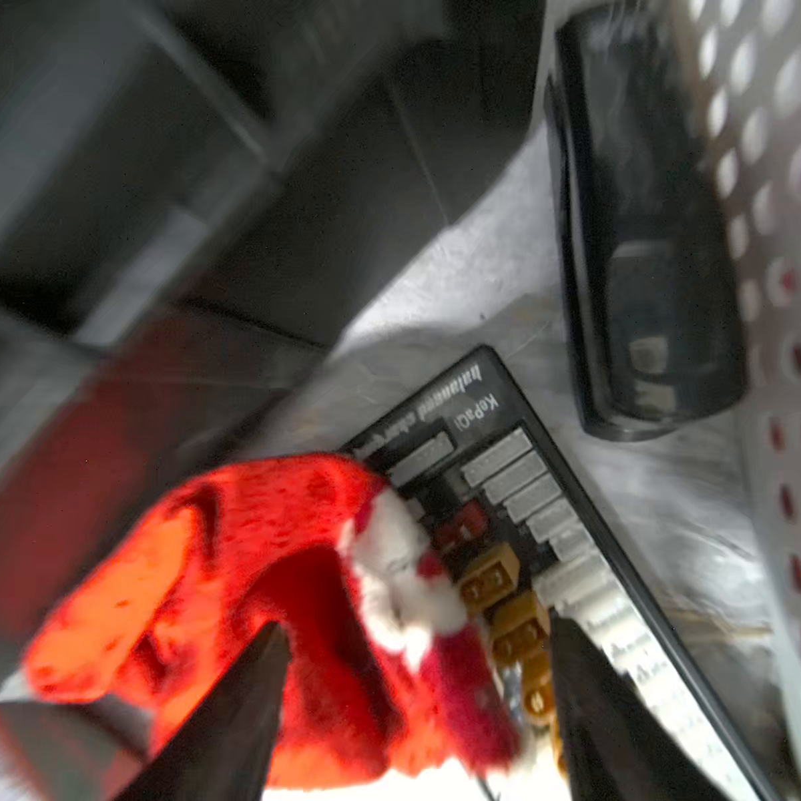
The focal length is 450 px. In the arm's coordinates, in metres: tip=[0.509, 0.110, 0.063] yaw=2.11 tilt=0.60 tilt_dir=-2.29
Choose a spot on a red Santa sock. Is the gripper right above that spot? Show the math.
Red Santa sock: pixel (245, 555)
Going straight down, the gripper lands at: (427, 646)
Gap right in the image ≈ -0.047 m
Gap up in the image ≈ 0.015 m
Image right, in the arm's axes = (cos(yaw), sin(yaw)) = (cos(2.11), sin(2.11)) = (-0.513, 0.858)
Image up, in the arm's axes = (-sin(yaw), cos(yaw)) = (-0.858, -0.513)
Move = gap right × image right + gap up × image up = -0.047 × (-0.513, 0.858) + 0.015 × (-0.858, -0.513) = (0.011, -0.048) m
New position = tip + move = (0.509, 0.110) + (0.011, -0.048) = (0.520, 0.062) m
Length of the move = √(0.011² + (-0.048)²) = 0.049 m
Lined up (within 0.02 m)? 0.049 ≥ 0.02, so no
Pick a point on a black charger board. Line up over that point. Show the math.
Black charger board: pixel (529, 471)
Going straight down, the gripper lands at: (427, 646)
Gap right in the image ≈ 0.022 m
Gap up in the image ≈ 0.035 m
Image right, in the arm's axes = (cos(yaw), sin(yaw)) = (cos(2.11), sin(2.11)) = (-0.513, 0.858)
Image up, in the arm's axes = (-sin(yaw), cos(yaw)) = (-0.858, -0.513)
Move = gap right × image right + gap up × image up = 0.022 × (-0.513, 0.858) + 0.035 × (-0.858, -0.513) = (-0.041, 0.001) m
New position = tip + move = (0.509, 0.110) + (-0.041, 0.001) = (0.468, 0.111) m
Length of the move = √((-0.041)² + 0.001²) = 0.041 m
Already lined up (within 0.02 m)? 0.041 ≥ 0.02, so no
